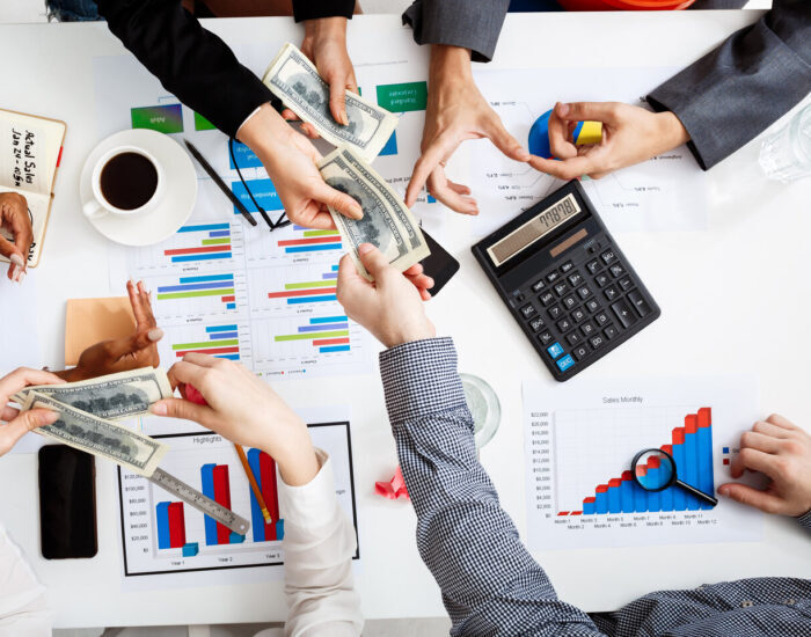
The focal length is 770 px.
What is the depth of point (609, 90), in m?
0.93
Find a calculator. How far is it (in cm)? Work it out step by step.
Pixel: (565, 280)
Edge pixels: (524, 213), (609, 350)
Size in the image = √((609 − 524)² + (350 − 213)²) = 161 px
Actual size ≈ 19.1 cm
Distance = focal length × actual size ÷ size in the image = 770 × 19.1 ÷ 161 = 91.3 cm
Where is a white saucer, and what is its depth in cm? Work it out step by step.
Pixel: (172, 195)
Edge pixels: (134, 244), (158, 132)
Size in the image = √((158 − 134)² + (244 − 132)²) = 115 px
Actual size ≈ 13.4 cm
Distance = focal length × actual size ÷ size in the image = 770 × 13.4 ÷ 115 = 89.7 cm
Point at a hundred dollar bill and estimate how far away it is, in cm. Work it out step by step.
Pixel: (109, 393)
Edge pixels: (14, 398), (170, 389)
Size in the image = √((170 − 14)² + (398 − 389)²) = 156 px
Actual size ≈ 17.0 cm
Distance = focal length × actual size ÷ size in the image = 770 × 17.0 ÷ 156 = 83.9 cm
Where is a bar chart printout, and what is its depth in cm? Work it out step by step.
Pixel: (607, 451)
Edge pixels: (526, 474), (755, 418)
Size in the image = √((755 − 526)² + (474 − 418)²) = 236 px
Actual size ≈ 28.3 cm
Distance = focal length × actual size ÷ size in the image = 770 × 28.3 ÷ 236 = 92.3 cm
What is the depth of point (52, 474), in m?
0.91
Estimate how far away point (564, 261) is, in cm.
91.5
